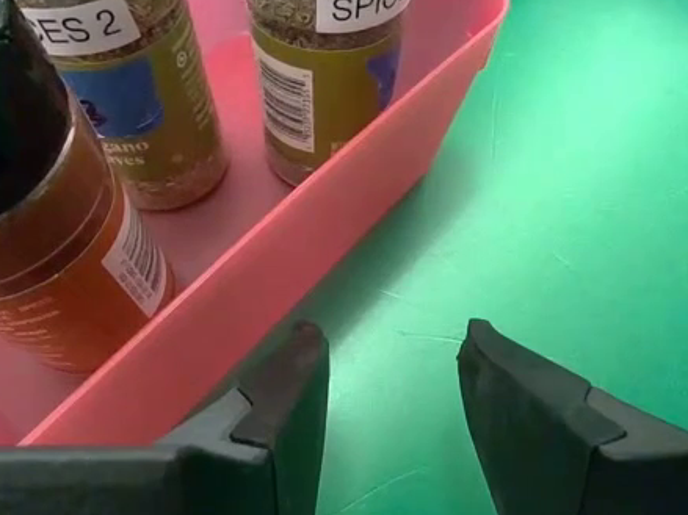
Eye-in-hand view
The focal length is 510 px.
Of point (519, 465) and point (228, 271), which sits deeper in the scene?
Point (228, 271)
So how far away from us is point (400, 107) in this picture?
Approximately 124 mm
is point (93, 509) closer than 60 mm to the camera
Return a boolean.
True
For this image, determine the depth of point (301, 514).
Approximately 75 mm
